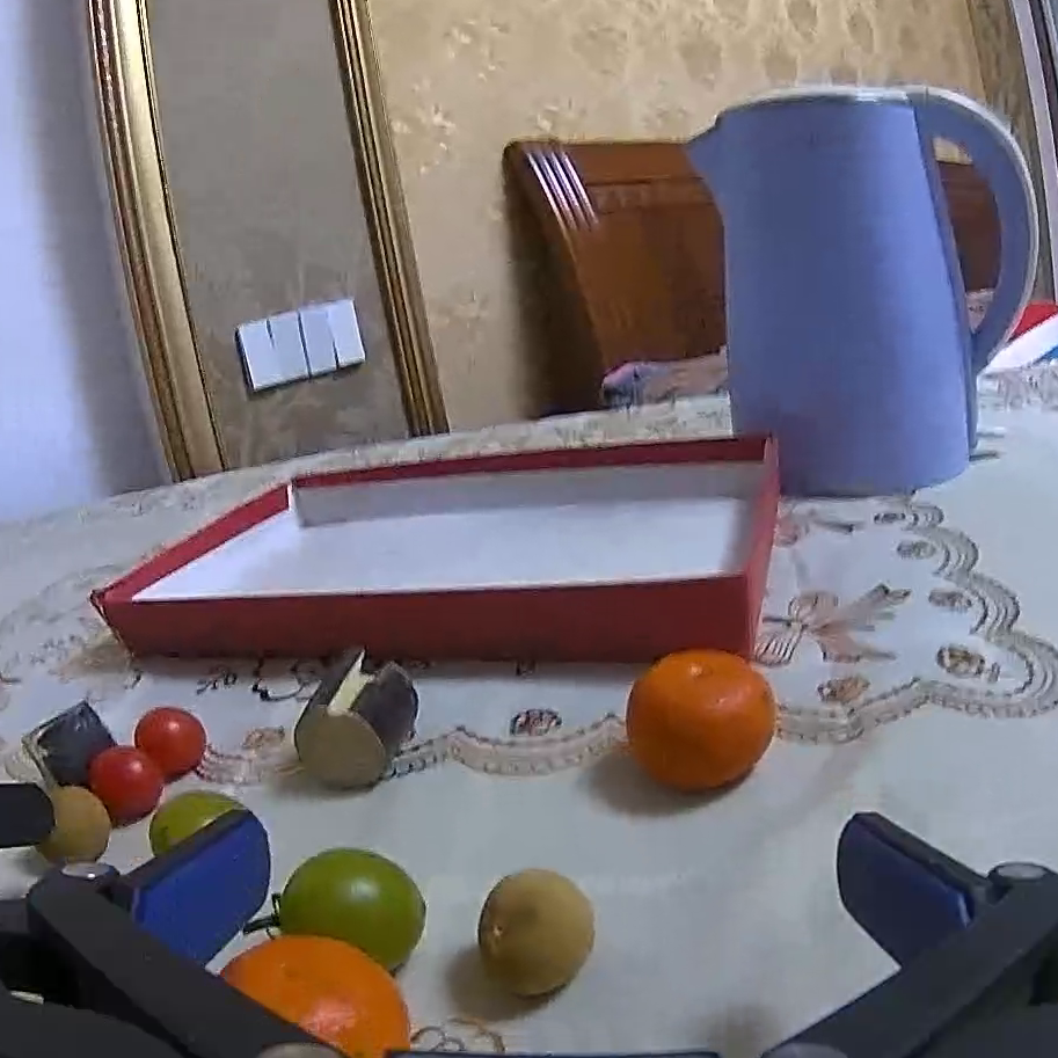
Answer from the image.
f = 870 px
Width across the small brown fruit seen at (x=535, y=929), please. Give it in centimetres. Number only.
Answer: 2.6
Which one is farther, camera-wise: the green fruit seen at (x=350, y=904) or the blue kettle?
Answer: blue kettle
Estimate how far from the lens the small brown fruit seen at (x=535, y=929) is. Give it in centimetres. Number only.
Answer: 18.1
